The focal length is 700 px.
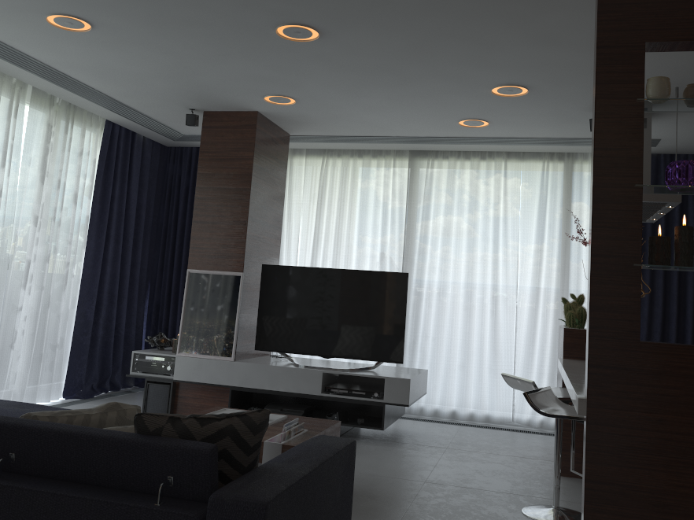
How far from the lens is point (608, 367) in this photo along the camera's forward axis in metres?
2.52

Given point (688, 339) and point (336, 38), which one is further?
point (688, 339)

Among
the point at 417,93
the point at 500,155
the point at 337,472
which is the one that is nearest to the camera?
the point at 337,472

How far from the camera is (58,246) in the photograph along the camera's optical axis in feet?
19.9

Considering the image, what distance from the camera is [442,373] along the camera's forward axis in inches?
263

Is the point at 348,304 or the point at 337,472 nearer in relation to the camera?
the point at 337,472

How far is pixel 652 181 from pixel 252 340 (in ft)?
12.5

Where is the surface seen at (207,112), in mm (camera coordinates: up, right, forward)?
(1250, -1187, 5849)

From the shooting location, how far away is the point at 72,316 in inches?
248

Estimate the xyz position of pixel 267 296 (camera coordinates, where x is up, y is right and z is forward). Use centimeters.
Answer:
(-30, -65, 574)

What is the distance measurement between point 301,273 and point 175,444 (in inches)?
143

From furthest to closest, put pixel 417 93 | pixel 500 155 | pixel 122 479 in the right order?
1. pixel 500 155
2. pixel 417 93
3. pixel 122 479

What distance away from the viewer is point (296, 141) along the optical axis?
6.78 m

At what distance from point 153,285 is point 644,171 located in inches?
196

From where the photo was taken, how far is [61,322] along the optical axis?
6076 mm

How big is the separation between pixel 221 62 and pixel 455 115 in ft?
6.26

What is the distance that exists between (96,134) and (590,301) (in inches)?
202

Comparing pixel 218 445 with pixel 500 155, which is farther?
pixel 500 155

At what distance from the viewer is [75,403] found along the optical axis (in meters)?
6.09

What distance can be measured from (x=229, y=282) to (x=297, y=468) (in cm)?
351

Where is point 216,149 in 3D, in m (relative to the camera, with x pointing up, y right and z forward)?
(0.93, -1.09, 5.80)

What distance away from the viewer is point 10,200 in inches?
214

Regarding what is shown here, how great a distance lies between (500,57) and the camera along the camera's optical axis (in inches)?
161
